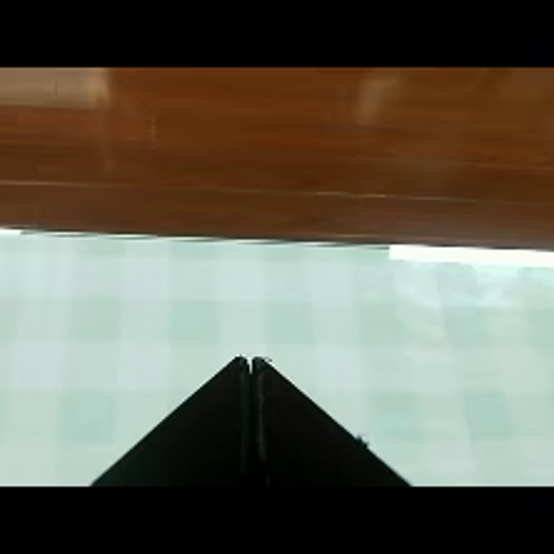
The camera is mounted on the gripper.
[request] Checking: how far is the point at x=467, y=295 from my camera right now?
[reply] Around 52.7 cm
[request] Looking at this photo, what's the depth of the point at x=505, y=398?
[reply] Around 48.4 cm
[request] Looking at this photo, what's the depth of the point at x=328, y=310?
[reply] Around 49.8 cm
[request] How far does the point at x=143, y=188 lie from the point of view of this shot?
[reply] Around 52.9 cm
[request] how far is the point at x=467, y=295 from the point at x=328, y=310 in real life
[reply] Around 12.8 cm
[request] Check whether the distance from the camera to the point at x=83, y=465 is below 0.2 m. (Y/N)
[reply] N
